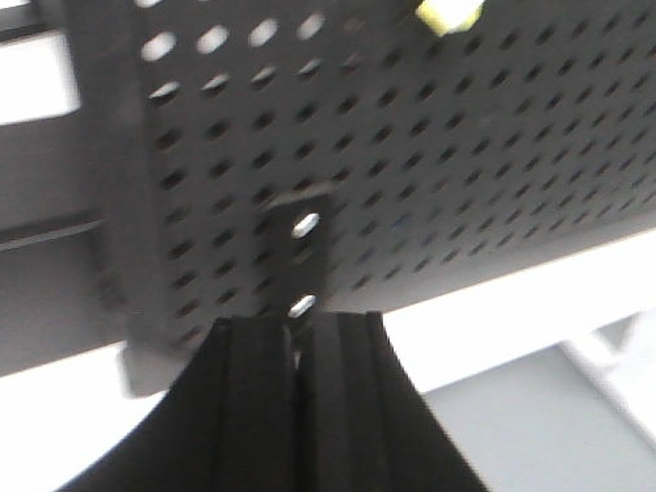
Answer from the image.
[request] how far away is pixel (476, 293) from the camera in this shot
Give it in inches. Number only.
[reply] 13.3
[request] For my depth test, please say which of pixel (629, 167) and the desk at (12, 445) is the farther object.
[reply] pixel (629, 167)
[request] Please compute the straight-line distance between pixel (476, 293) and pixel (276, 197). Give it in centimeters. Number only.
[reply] 14.6
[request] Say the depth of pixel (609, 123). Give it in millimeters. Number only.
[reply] 293
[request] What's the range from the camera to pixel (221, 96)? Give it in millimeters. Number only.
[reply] 198
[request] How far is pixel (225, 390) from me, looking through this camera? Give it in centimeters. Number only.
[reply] 8.5
